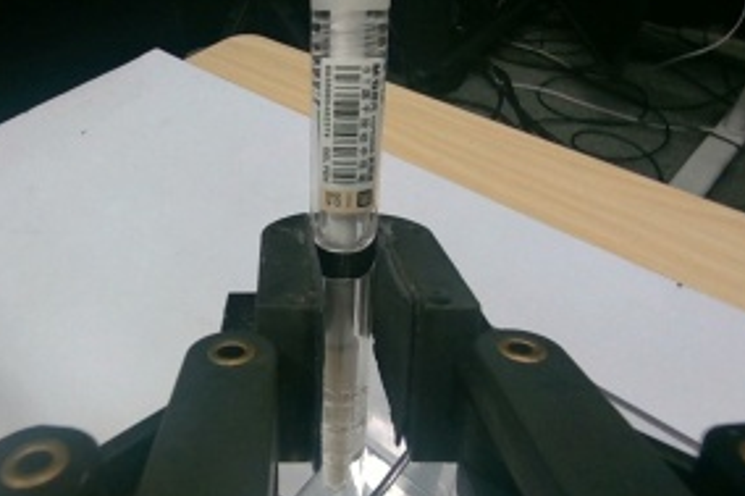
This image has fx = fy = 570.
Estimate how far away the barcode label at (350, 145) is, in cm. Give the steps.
Actual size ≈ 2.3 cm
Edge pixels: (350, 59), (350, 211)
Size in pixels = 211 − 59 = 152 px
Distance from the camera = focal length × actual size ÷ size in pixels = 570 × 2.3 ÷ 152 = 8.6 cm
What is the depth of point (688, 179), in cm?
121.2
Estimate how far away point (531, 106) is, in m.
1.471
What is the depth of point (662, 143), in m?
1.323
